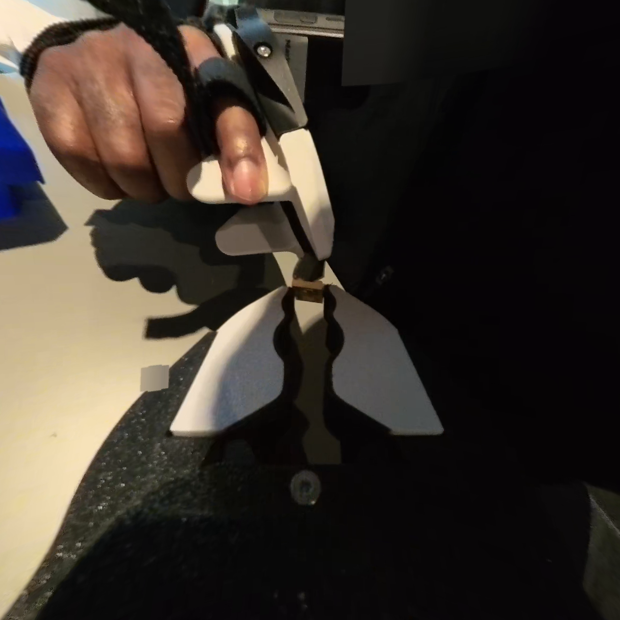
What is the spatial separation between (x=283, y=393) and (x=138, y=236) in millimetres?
201

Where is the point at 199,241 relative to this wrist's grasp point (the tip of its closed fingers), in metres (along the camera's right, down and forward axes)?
(-0.095, -0.049, 0.083)

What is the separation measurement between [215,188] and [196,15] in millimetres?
727

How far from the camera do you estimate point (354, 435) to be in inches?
2.72

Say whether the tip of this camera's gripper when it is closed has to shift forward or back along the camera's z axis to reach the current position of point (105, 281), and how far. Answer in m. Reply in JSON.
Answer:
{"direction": "forward", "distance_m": 0.030}

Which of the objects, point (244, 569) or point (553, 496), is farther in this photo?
point (553, 496)

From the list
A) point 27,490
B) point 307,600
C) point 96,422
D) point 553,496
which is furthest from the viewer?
point 553,496

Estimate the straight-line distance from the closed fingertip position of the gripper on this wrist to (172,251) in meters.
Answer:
0.133

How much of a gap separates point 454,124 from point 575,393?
0.523 ft

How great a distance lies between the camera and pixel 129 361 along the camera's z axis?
0.151 metres

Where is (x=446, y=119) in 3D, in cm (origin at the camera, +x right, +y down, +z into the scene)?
(8.4, -11.7, 16.0)

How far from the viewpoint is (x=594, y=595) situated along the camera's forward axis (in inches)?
29.01

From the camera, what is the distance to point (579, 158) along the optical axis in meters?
0.109

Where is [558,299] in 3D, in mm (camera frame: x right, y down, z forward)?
(116, -5, 121)

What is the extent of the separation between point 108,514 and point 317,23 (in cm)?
24.5

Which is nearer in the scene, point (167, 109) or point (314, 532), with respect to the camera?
point (314, 532)

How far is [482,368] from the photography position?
0.156m

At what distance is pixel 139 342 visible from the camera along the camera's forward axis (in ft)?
0.522

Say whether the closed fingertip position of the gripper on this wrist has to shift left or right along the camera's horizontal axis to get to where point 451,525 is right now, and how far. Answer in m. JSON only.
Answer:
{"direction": "right", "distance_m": 0.025}

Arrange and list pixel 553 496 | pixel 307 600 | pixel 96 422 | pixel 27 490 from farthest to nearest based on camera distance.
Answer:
pixel 553 496 > pixel 96 422 > pixel 27 490 > pixel 307 600

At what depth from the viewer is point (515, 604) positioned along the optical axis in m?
0.037

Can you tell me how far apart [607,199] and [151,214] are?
284 millimetres

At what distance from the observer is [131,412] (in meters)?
0.066

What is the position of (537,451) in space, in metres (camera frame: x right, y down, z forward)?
(0.126, 0.078, 0.144)

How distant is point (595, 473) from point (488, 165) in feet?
0.541

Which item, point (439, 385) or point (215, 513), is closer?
point (215, 513)

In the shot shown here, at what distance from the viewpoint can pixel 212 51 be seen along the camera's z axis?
123 millimetres
